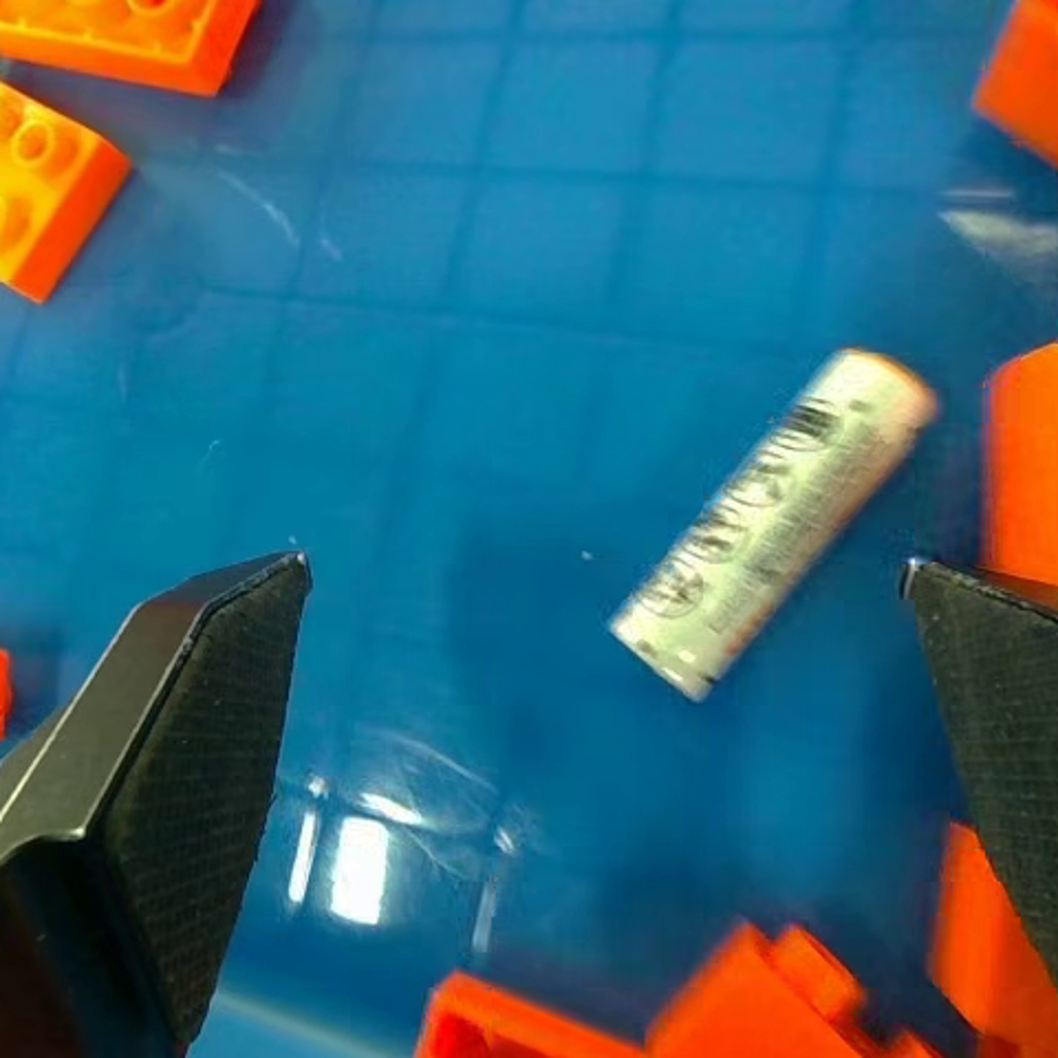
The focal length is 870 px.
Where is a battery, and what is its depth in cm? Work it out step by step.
Location: (851, 428)
Opposite edges: (650, 666), (902, 366)
Size in pixels = √((902 - 650)² + (666 - 366)²) = 392 px
True size ≈ 5.1 cm
Distance = focal length × true size / size in pixels = 870 × 5.1 / 392 = 11.3 cm
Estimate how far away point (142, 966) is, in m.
0.064
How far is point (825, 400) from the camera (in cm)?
11.5
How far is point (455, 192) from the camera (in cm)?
15.2
